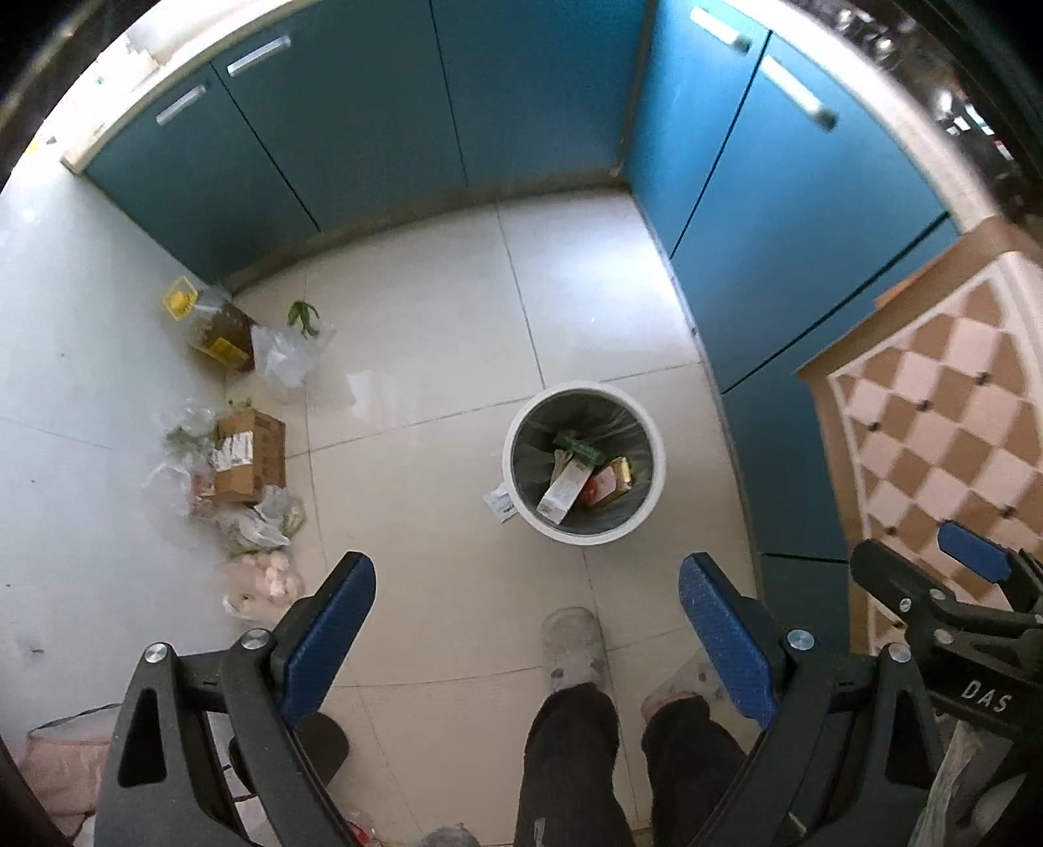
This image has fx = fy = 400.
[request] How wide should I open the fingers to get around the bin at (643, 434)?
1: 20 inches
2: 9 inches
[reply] 2
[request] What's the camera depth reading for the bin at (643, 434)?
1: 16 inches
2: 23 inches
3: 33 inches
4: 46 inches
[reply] 2
